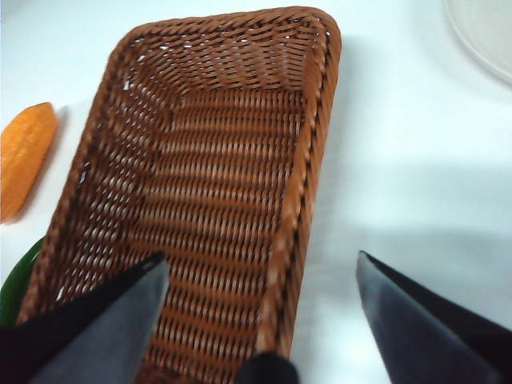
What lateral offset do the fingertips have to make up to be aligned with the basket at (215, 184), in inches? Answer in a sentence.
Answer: The arm's lateral step to align the jaws with the basket is 1.5 inches to the left.
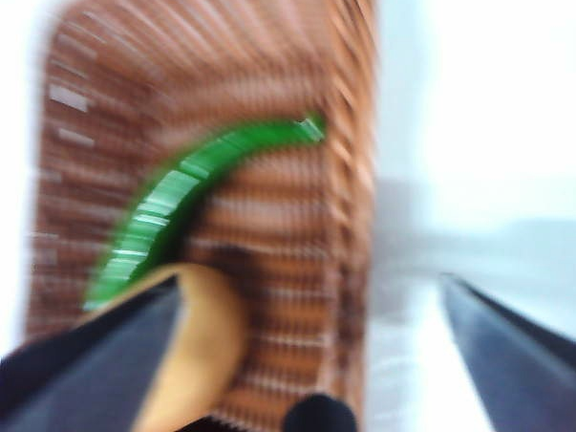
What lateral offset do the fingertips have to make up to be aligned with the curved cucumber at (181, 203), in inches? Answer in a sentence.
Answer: The arm's lateral step to align the jaws with the curved cucumber at (181, 203) is 2.7 inches to the left.
